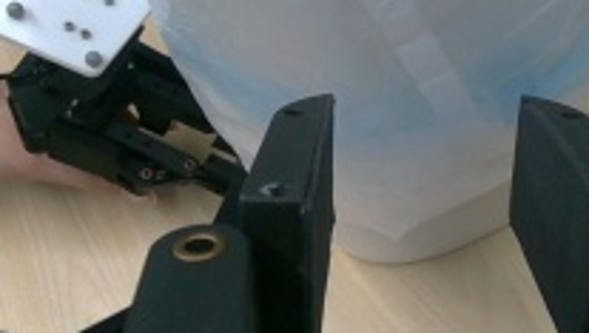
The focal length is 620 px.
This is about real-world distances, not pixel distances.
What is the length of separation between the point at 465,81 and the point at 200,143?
0.836 feet

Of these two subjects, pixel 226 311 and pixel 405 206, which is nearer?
pixel 226 311

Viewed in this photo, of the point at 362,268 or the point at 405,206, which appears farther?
the point at 362,268

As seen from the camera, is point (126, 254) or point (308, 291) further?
point (126, 254)

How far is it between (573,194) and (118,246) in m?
0.33

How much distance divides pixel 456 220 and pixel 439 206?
0.207ft

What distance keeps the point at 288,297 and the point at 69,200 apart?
35.0cm

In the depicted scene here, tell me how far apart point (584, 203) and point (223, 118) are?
0.18 m

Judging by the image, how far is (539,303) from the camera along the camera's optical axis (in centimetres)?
29.7

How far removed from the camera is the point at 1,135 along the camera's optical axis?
1.112 ft

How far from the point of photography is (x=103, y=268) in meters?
0.37

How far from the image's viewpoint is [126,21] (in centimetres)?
27.7

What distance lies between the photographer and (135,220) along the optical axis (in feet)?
1.25

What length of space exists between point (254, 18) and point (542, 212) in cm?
10.4

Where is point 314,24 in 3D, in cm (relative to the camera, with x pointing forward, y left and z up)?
(16.0, -0.5, 3.7)

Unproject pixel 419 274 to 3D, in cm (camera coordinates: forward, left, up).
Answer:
(32.0, -6.5, -5.5)

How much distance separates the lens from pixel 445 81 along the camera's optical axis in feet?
0.56

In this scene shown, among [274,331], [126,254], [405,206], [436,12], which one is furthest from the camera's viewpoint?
[126,254]

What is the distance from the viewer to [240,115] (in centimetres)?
22.4

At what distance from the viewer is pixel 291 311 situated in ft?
0.26

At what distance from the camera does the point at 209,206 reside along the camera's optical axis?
374mm

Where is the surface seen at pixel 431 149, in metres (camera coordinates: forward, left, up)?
(0.196, -0.044, 0.006)

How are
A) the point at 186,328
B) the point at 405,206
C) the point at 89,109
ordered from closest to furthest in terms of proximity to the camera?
1. the point at 186,328
2. the point at 405,206
3. the point at 89,109
